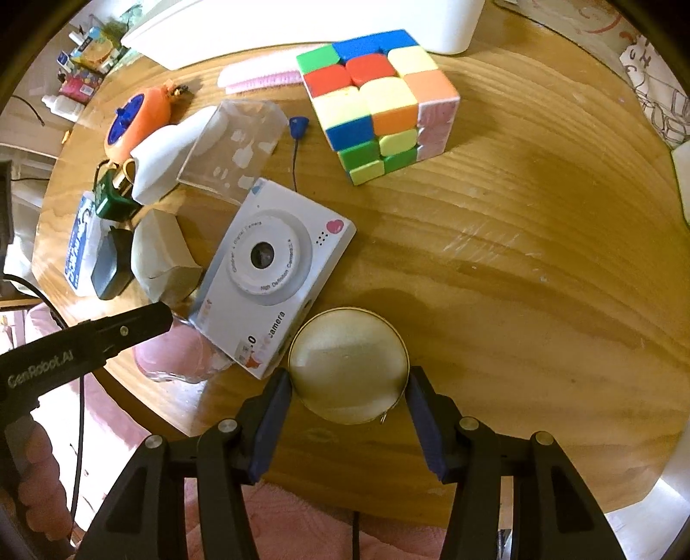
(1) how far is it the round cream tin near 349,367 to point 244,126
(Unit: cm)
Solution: About 16.2 centimeters apart.
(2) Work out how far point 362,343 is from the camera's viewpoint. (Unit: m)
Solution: Approximately 0.109 meters.
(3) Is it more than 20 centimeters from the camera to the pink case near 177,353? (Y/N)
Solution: N
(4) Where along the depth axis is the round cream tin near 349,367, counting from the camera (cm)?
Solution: 10.9 centimeters, roughly.
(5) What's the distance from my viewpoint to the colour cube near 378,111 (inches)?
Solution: Maybe 2.9 inches.
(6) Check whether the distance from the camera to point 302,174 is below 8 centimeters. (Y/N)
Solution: N
